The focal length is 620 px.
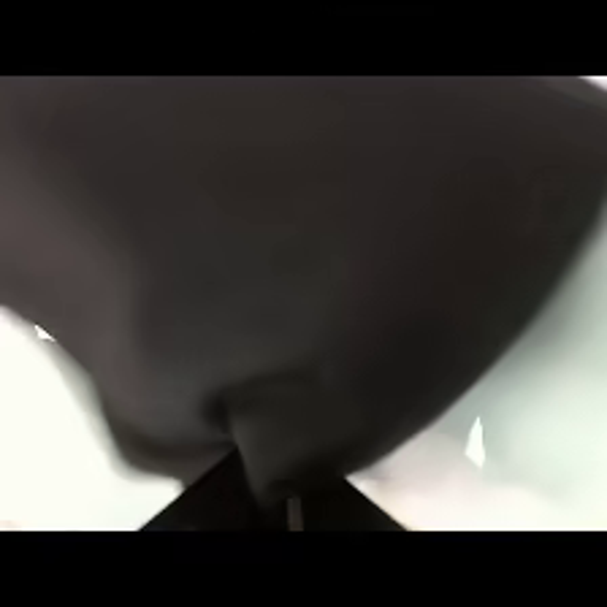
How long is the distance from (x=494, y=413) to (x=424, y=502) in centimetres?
4.6

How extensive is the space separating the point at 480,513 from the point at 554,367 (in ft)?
0.181

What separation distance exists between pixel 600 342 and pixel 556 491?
1.72 inches

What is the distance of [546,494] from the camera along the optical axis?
157 mm

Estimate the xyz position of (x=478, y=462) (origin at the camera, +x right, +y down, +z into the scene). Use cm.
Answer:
(5.9, 3.4, 17.0)

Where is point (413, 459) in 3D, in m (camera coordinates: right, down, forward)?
(0.045, 0.037, 0.188)

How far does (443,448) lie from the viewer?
0.177m

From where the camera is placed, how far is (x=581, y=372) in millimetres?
138

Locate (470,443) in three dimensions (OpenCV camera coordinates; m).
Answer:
(0.056, 0.029, 0.169)

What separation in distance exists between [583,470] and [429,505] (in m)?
0.054

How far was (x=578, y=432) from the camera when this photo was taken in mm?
144

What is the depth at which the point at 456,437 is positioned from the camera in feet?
0.564

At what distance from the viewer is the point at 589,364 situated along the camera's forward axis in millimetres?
136

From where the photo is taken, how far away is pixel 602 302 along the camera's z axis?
0.129m

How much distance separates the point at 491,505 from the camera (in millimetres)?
172

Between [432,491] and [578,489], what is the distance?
4.6 cm

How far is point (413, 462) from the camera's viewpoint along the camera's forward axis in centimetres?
18.8

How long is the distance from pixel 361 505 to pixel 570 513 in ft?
0.178
